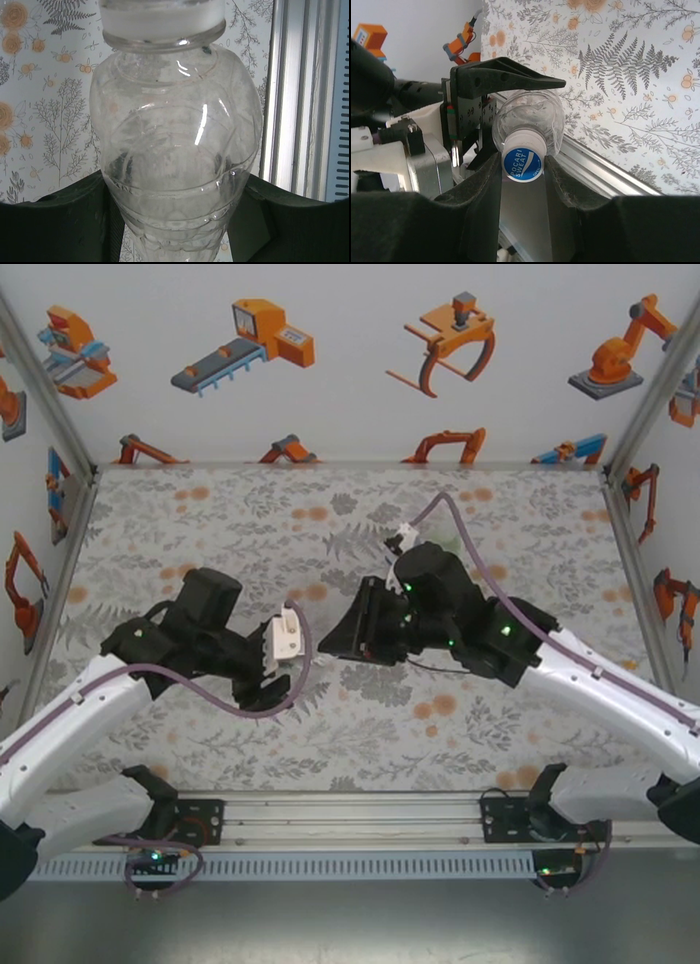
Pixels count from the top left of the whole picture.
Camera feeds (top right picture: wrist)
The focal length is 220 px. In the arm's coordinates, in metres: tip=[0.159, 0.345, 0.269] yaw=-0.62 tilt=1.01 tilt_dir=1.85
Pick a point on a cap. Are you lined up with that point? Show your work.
Cap: at (522, 166)
Spot straight below the gripper: (666, 109)
Offset right in the picture ≈ 0.012 m (measured parallel to the ground, though from here the point appears left of the landing spot)
Offset up in the picture ≈ 0.001 m
Picture right, in the arm's axes = (cos(yaw), sin(yaw)) = (cos(-0.62), sin(-0.62)) = (0.814, -0.581)
Picture up, in the arm's axes = (-sin(yaw), cos(yaw)) = (0.581, 0.814)
Move = offset right * picture right + offset up * picture up = 0.012 * (0.814, -0.581) + 0.001 * (0.581, 0.814) = (0.010, -0.006) m
Goal = tip + move = (0.159, 0.345) + (0.010, -0.006) = (0.169, 0.339) m
Distance to move = sqrt(0.010^2 + (-0.006)^2) = 0.012 m
Lined up (within 0.02 m)? 0.012 < 0.02, so yes
